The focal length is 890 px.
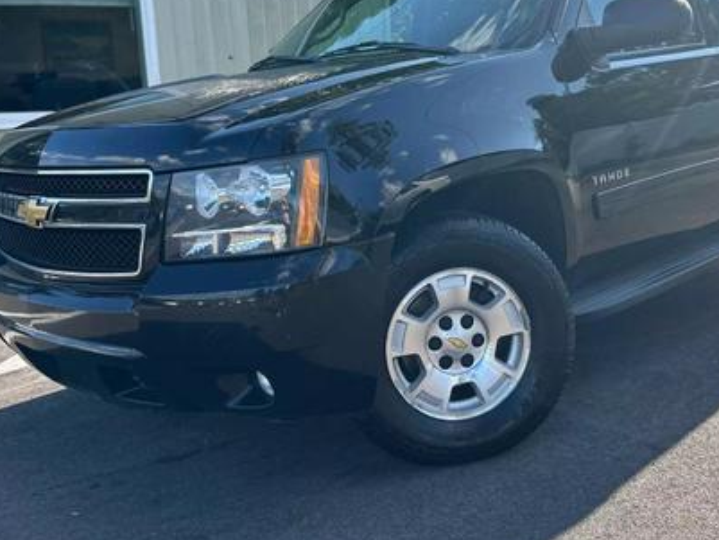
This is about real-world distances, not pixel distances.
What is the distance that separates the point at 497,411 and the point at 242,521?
0.96 metres

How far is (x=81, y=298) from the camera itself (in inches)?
117

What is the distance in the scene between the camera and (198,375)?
9.18ft

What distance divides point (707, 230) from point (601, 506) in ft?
6.59

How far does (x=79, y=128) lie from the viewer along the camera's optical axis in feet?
10.2

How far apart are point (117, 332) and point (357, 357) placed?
750 mm

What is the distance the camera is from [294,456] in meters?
3.49

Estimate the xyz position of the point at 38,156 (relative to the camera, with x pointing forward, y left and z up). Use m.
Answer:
(3.17, 1.12, 0.40)

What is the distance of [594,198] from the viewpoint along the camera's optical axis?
355 cm

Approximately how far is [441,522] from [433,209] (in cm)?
105

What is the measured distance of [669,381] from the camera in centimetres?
390

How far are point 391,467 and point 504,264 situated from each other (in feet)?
2.80

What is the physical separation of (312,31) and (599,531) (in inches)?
115

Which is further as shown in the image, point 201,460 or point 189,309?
point 201,460

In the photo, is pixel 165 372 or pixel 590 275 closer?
pixel 165 372

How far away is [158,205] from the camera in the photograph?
2789 millimetres

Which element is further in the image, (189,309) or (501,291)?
(501,291)

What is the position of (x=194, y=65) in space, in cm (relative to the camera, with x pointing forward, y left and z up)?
(880, 162, 202)

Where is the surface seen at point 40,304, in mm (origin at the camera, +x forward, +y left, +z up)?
(3094, 1071, -111)

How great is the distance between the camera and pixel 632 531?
2731 millimetres

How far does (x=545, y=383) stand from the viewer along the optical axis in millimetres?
3310
